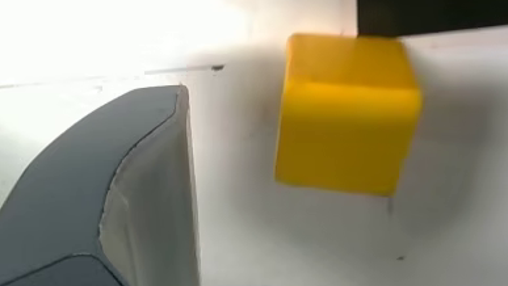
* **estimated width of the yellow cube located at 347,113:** 1.5 inches
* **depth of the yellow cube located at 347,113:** 5.9 inches
